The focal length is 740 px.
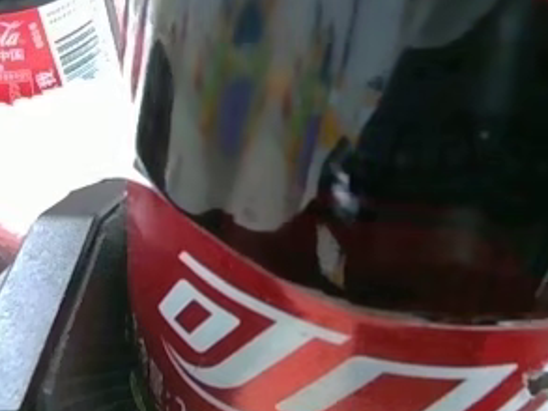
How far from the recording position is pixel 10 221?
0.436 ft

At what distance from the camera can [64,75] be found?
157 mm

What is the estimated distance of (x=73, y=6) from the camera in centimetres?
15.1

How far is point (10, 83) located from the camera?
15.1cm

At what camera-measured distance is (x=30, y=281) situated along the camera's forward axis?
0.238 ft

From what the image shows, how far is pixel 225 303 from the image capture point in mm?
61

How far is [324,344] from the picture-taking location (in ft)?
0.190

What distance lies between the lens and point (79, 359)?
0.069 m

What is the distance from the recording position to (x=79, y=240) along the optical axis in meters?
0.077

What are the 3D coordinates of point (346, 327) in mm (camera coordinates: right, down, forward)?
(6, 9, 57)

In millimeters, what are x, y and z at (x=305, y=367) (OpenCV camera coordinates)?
(3, 13, 59)

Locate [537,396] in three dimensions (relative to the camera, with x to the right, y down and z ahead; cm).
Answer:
(2.1, 1.5, 6.0)
